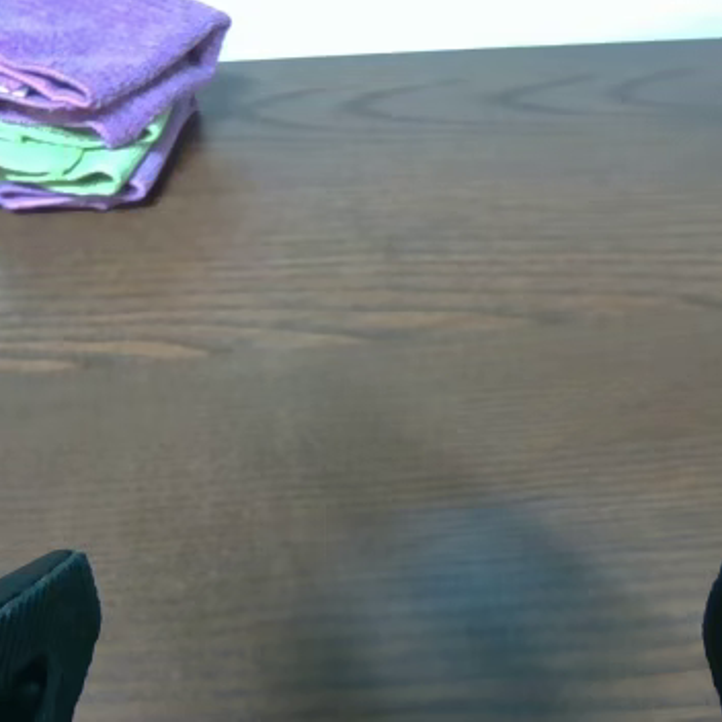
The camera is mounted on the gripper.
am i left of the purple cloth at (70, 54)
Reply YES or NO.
NO
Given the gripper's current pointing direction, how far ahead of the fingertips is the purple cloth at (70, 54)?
Only counting the approach direction, the purple cloth at (70, 54) is forward of the fingertip plane by 329 mm.
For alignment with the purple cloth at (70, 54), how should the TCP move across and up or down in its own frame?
To center the purple cloth at (70, 54) on the tool axis, the gripper moves 181 mm to the left and 60 mm up.
